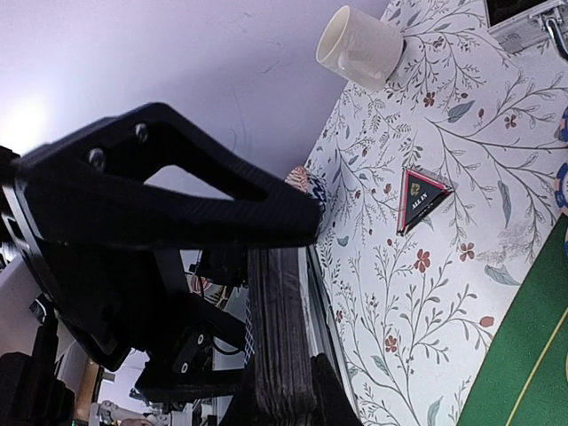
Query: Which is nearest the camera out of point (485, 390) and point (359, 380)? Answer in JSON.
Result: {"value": "point (485, 390)"}
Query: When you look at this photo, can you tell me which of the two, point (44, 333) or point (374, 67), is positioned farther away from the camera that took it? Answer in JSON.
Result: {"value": "point (374, 67)"}
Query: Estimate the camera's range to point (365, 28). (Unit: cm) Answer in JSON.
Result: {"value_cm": 31.4}
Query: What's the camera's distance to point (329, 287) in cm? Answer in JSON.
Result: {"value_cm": 35.8}
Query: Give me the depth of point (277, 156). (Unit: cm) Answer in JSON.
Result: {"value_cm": 62.7}
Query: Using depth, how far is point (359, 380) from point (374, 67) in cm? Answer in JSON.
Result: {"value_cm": 34.6}
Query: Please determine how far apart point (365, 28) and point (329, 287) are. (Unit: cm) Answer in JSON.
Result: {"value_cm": 32.2}
